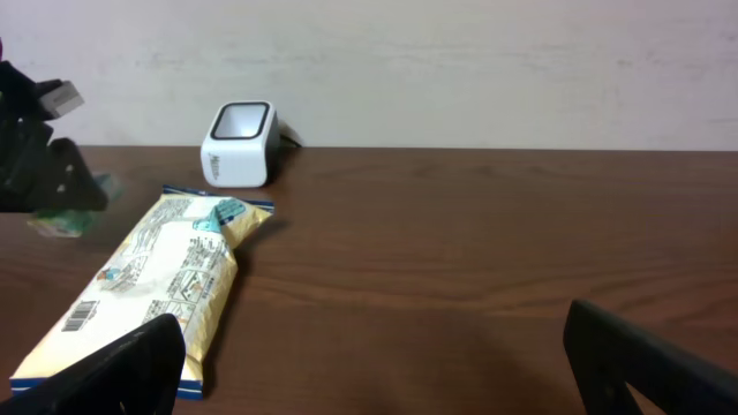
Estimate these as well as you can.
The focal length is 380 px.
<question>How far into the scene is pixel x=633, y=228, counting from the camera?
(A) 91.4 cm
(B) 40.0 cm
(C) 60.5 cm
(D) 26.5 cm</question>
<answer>B</answer>
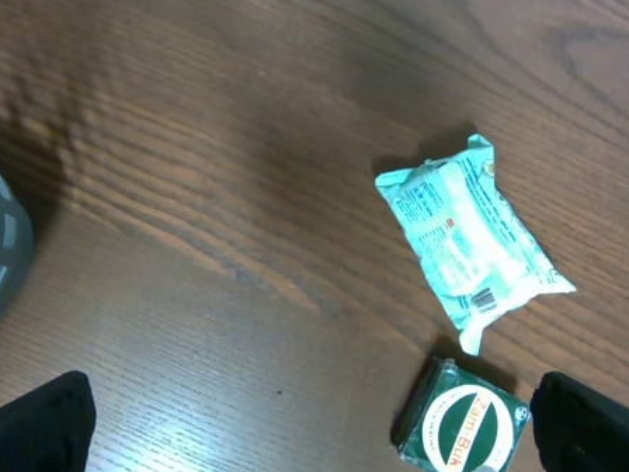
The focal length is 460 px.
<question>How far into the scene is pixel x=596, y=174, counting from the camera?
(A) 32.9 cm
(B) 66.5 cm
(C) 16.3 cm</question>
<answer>A</answer>
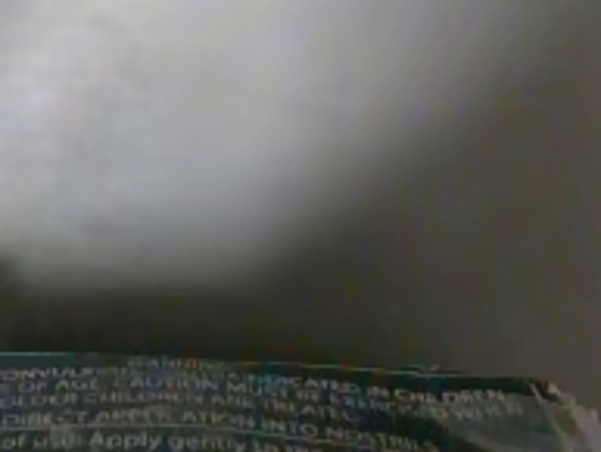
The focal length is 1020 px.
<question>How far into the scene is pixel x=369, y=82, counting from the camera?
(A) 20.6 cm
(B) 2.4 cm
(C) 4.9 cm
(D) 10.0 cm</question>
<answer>D</answer>
